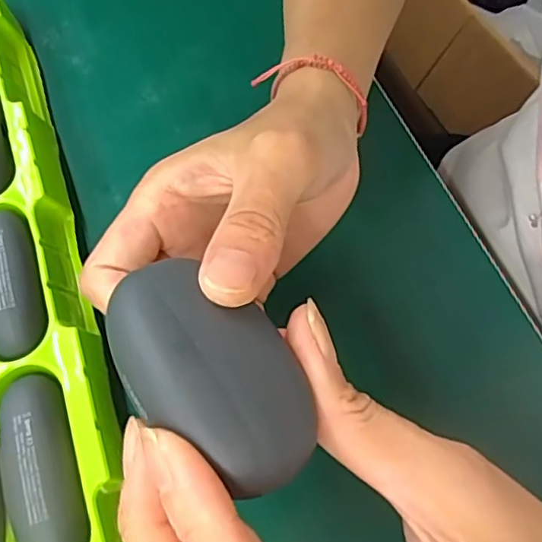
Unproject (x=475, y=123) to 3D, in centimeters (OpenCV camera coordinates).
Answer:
(29.5, -22.3, 87.5)

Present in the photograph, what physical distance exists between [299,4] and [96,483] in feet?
0.782

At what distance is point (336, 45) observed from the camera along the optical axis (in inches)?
10.71

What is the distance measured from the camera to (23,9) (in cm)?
32.4

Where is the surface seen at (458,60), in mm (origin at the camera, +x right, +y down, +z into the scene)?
(266, -309, 843)

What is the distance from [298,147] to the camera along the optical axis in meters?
0.189

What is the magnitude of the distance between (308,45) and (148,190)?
0.384 ft

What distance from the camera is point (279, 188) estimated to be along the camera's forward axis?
0.594 feet

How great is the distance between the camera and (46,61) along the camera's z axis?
1.032 feet

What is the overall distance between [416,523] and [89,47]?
295 mm

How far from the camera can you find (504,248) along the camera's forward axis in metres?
0.377

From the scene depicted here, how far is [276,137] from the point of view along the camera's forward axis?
0.189 meters

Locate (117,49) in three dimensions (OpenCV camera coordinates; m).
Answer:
(-0.094, -0.135, 0.332)

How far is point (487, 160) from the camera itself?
413mm

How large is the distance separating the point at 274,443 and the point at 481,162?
32.5 centimetres

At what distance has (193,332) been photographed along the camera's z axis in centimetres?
15.7

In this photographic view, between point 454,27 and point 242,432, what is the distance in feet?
2.725
